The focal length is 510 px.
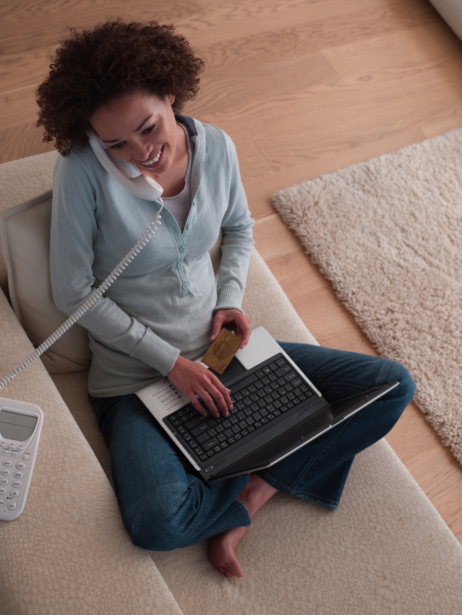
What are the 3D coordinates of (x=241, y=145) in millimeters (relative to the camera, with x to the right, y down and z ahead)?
(44, -700, 2207)

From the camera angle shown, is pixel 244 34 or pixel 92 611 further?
pixel 244 34

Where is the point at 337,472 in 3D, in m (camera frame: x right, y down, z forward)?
(0.27, 0.41, 1.28)

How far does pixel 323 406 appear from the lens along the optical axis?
128 cm

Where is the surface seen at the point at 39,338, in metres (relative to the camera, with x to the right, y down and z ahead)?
(-0.47, 0.07, 1.25)

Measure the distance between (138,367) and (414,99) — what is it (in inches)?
80.8

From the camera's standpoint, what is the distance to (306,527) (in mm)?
1212

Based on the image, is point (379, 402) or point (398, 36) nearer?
point (379, 402)

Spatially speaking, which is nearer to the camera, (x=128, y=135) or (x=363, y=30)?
(x=128, y=135)

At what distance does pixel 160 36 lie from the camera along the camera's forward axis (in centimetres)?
105

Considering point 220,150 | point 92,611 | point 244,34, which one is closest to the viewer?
point 92,611

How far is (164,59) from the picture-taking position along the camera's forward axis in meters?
1.04

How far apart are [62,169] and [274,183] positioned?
4.14 feet

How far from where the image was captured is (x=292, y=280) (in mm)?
2008

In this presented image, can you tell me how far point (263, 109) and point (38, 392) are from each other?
173 cm

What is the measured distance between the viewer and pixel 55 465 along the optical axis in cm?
98

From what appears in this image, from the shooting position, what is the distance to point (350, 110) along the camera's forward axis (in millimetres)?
2408

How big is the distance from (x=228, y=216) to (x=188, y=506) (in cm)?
74

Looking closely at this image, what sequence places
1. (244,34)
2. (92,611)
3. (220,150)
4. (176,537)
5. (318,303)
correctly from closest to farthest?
(92,611)
(176,537)
(220,150)
(318,303)
(244,34)

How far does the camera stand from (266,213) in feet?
6.90

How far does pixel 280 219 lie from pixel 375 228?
0.39m

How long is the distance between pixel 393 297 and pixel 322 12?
1649 mm

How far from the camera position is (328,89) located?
96.1 inches
